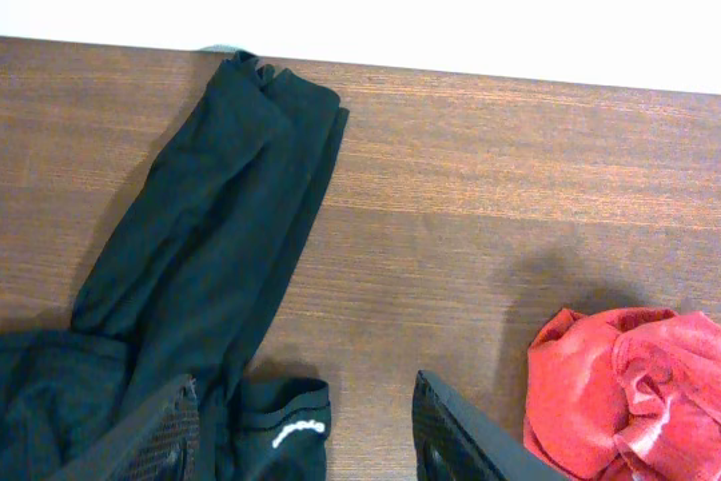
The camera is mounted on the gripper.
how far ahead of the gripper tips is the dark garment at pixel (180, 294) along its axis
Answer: 234 mm
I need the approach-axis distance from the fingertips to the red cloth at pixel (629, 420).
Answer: 169 mm
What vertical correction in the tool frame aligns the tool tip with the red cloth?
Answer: 200 mm down
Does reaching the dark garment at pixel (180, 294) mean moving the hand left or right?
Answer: Left
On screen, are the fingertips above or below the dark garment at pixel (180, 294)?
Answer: Below
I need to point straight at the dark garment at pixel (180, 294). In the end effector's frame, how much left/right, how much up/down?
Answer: 106 mm left, 127 mm down
